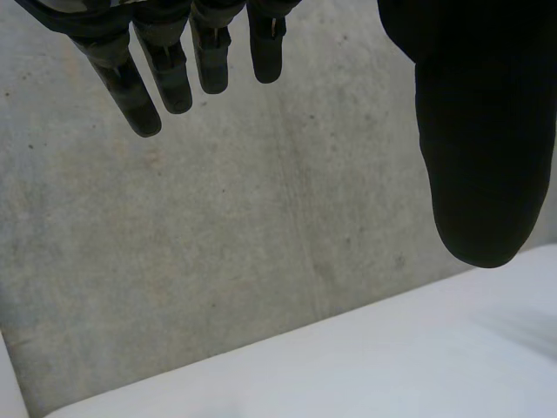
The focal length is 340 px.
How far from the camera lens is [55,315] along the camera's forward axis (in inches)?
24.36

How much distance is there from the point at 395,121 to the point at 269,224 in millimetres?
361

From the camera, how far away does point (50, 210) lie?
23.94 inches

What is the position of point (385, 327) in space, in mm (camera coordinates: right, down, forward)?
(198, 217, 636)

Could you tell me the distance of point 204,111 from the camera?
0.659m

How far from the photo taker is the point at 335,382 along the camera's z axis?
0.506m

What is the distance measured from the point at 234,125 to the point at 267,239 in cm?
23.8

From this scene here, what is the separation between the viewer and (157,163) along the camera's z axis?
2.117 feet

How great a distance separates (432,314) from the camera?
640 millimetres

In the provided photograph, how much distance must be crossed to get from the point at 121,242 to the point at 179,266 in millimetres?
117

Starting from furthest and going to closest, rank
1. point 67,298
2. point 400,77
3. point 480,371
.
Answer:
point 400,77 > point 67,298 > point 480,371

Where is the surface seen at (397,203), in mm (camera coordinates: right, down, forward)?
(264, -19, 765)

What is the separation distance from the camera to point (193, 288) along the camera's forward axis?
67.2cm

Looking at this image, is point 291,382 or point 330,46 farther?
point 330,46

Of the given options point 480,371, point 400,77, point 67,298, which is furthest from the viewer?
point 400,77

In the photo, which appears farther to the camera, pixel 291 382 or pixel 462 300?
pixel 462 300

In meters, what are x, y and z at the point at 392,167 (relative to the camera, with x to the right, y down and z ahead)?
(0.250, -0.098, 0.757)

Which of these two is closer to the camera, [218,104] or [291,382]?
[291,382]

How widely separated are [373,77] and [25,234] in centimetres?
74.6

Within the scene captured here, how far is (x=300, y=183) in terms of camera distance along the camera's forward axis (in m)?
0.711

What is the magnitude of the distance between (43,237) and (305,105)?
0.554 metres

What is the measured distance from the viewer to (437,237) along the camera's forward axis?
79.3cm

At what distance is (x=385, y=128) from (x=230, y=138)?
34.2 cm
